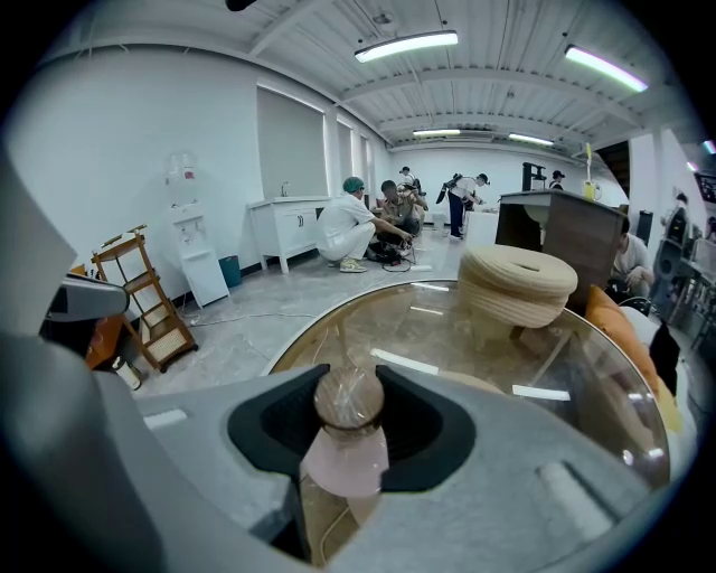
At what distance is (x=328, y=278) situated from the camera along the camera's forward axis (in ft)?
5.159

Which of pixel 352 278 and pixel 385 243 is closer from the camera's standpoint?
pixel 352 278

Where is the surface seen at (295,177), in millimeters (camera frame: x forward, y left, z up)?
(2277, 879, 1591)

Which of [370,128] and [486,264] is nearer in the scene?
[486,264]

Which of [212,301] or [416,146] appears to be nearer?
[212,301]

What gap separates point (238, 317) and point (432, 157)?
570.1 cm

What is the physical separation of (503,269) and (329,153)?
354.1cm

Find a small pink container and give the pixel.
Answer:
(345,458)

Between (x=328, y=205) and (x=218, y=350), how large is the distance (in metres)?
1.486

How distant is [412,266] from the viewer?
65.41 inches

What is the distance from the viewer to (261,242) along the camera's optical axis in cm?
177.0

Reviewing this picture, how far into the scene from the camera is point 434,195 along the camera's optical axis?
174.54 inches

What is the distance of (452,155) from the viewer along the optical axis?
12.048ft

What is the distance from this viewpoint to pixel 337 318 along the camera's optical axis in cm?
29.8

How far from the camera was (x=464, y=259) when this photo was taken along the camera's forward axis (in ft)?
0.873

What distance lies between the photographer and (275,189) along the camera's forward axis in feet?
6.651

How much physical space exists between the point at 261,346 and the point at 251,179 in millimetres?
1859

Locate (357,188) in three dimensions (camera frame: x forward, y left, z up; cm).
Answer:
(152.1, -3.8, 90.2)
